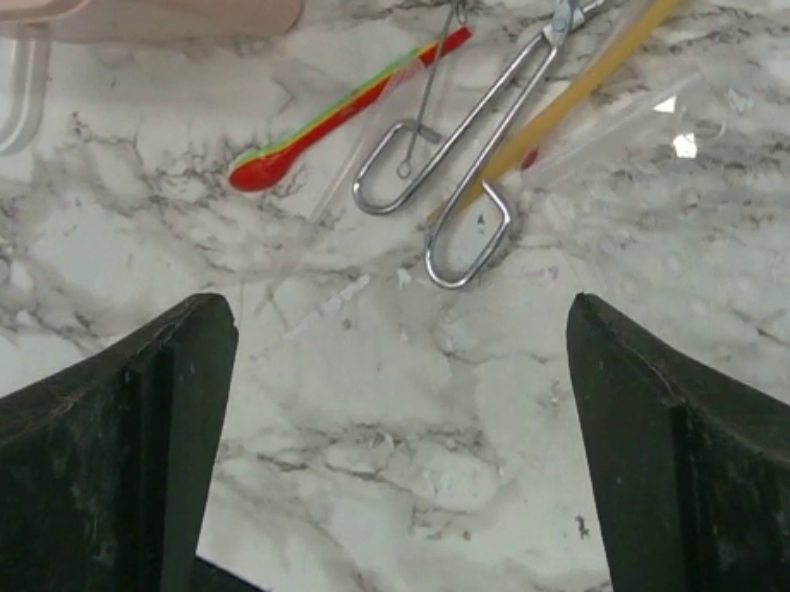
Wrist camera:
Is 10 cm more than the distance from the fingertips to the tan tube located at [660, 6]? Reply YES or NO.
NO.

